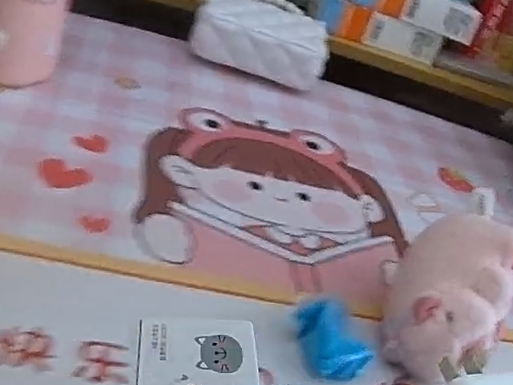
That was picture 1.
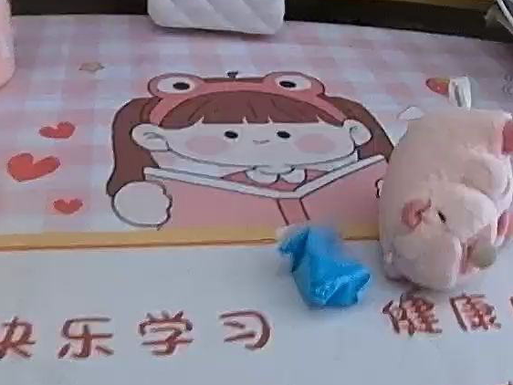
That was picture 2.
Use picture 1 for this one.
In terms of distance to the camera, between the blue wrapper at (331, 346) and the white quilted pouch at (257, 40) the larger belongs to the white quilted pouch.
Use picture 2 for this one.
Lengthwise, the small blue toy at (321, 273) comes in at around 0.05 m.
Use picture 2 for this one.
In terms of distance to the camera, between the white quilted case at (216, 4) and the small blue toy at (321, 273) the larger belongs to the white quilted case.
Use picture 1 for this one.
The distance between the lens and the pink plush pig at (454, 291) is 0.35 m.
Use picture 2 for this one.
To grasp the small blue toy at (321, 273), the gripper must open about 0.03 m.
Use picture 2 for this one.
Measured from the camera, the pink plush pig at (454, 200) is 0.32 m away.
